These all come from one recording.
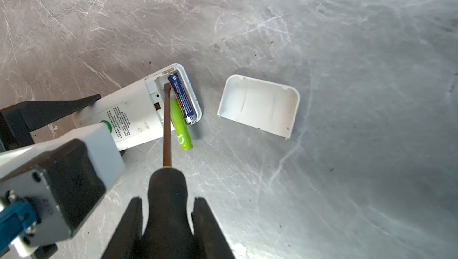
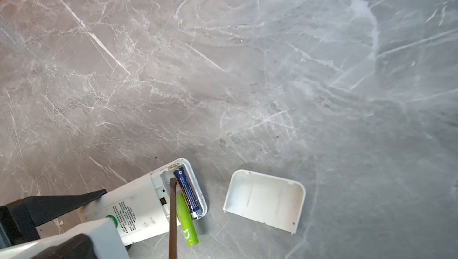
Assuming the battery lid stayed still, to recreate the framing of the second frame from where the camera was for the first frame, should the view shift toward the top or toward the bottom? toward the top
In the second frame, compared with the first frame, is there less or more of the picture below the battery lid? less
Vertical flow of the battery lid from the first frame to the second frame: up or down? down
